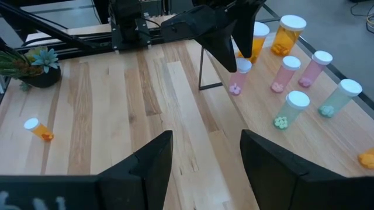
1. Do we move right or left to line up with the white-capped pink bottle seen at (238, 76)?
Hmm, right.
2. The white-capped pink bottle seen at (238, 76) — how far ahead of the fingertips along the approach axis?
Roughly 7.6 in ahead of the tips.
